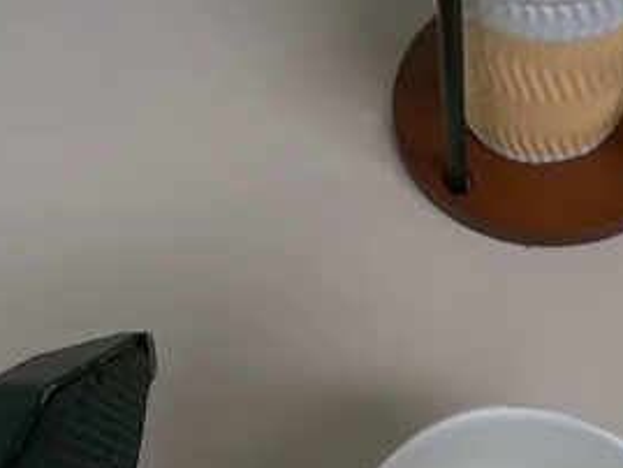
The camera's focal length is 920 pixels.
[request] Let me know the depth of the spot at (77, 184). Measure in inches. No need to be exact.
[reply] I'd say 14 inches.
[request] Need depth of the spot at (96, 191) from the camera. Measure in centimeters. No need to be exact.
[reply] Approximately 34 centimeters.
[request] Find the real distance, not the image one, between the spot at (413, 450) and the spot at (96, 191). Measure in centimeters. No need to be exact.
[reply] About 19 centimeters, straight-line.
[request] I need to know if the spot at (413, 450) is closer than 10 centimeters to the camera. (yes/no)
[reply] No.
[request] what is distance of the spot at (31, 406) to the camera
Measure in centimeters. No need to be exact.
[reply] 7 centimeters, roughly.
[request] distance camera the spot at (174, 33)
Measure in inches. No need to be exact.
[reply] 14 inches.
